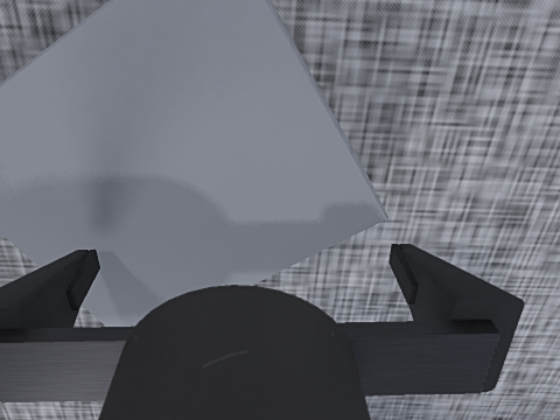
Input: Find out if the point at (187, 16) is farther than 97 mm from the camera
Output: Yes.
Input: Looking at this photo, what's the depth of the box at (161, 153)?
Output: It's roughly 145 mm from the lens.
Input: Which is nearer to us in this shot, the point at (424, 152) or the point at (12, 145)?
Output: the point at (12, 145)
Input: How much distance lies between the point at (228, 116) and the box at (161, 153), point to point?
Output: roughly 26 mm
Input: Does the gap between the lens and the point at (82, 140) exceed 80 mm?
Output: Yes.
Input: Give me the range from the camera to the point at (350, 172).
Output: Approximately 153 mm.
